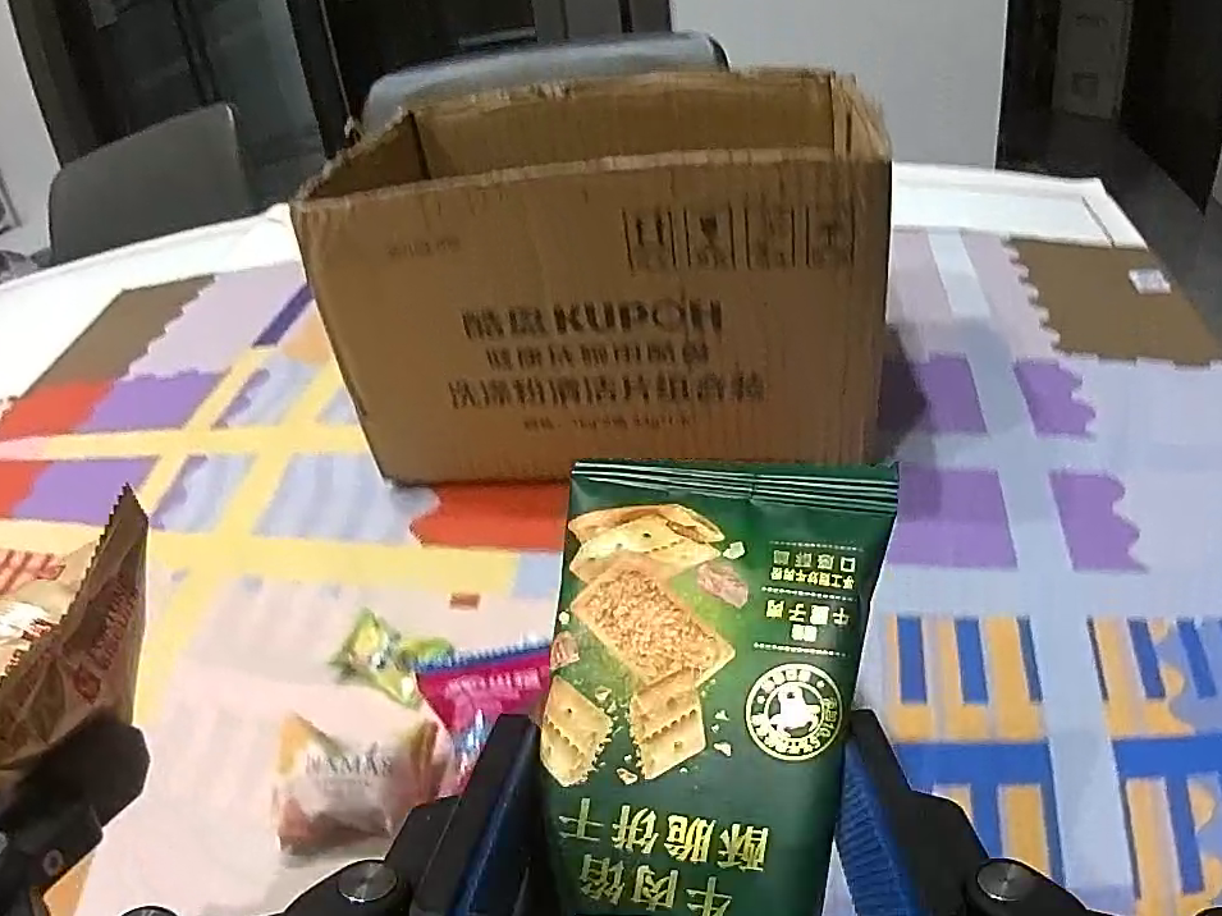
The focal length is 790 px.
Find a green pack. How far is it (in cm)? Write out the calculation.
Pixel: (718, 589)
Edge pixels: (546, 699), (839, 743)
Apparent size = √((839 - 546)² + (743 - 699)²) = 296 px
True size ≈ 4.1 cm
Depth = focal length × true size / apparent size = 790 × 4.1 / 296 = 10.9 cm
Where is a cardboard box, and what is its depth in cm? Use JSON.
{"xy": [547, 276], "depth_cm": 28.5}
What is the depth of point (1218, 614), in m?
0.283
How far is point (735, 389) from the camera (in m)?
0.317
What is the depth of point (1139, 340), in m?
0.423
